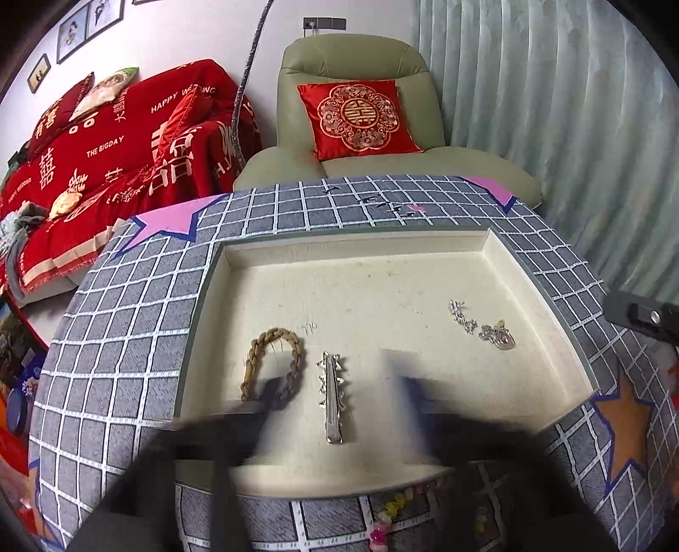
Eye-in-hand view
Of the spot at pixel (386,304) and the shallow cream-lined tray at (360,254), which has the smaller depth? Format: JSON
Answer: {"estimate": "spot at pixel (386,304)"}
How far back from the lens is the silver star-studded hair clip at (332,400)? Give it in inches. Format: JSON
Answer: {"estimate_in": 6.1}
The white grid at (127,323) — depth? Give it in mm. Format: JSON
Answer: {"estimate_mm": 200}
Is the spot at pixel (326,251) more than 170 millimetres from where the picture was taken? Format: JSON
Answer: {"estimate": true}
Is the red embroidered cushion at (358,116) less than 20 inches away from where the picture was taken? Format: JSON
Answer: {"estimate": false}
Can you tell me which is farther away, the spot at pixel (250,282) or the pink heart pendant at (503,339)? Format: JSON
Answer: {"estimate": "spot at pixel (250,282)"}
